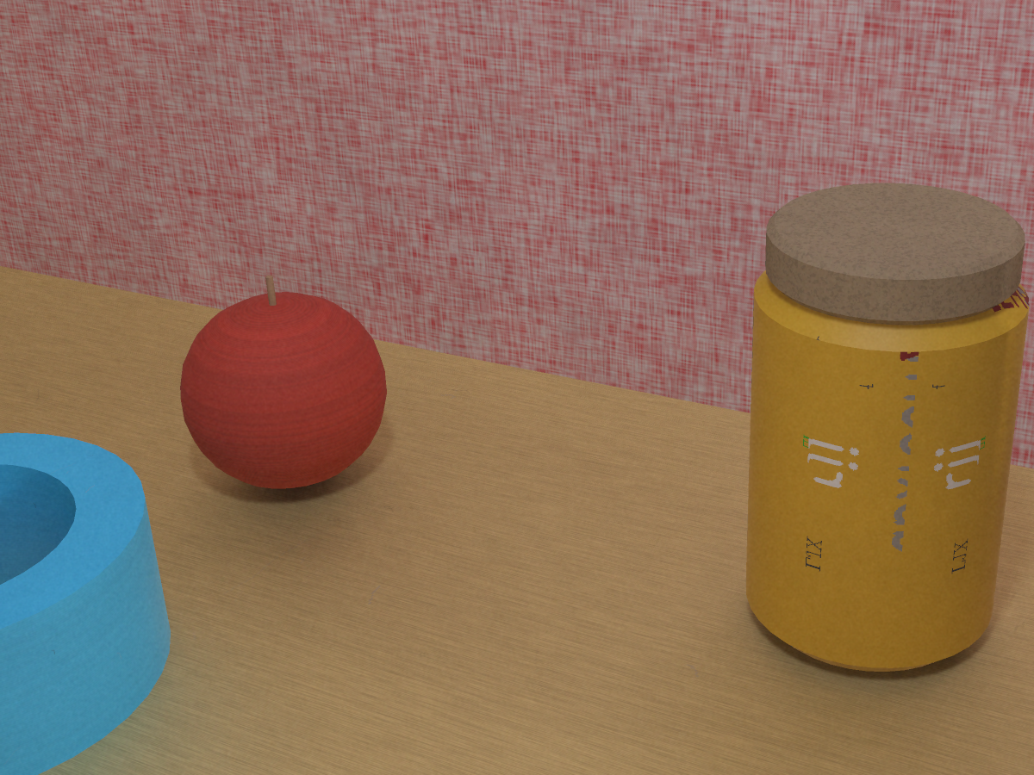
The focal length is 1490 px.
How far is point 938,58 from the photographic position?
2.066ft

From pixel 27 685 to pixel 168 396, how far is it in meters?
0.219

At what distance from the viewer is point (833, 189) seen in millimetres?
413

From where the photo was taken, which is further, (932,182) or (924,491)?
(932,182)

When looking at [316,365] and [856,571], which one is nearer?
[856,571]

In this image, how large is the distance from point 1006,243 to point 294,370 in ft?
0.749

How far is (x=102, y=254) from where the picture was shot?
926 millimetres

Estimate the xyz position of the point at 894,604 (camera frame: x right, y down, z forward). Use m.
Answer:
(0.102, 0.058, 0.401)

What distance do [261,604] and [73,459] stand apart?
7.2 cm

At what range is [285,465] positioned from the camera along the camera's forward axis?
496 mm

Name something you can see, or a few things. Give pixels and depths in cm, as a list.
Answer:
- jar (882, 421): 37.7 cm

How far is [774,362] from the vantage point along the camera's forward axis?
1.285 ft

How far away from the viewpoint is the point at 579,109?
0.722 metres

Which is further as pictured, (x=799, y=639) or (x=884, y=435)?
(x=799, y=639)

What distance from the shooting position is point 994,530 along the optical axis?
1.334ft

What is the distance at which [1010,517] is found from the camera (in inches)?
19.15

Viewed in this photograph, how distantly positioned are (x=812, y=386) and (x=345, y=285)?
1.626ft

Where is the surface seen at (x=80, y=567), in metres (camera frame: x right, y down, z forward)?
(-0.117, 0.048, 0.399)
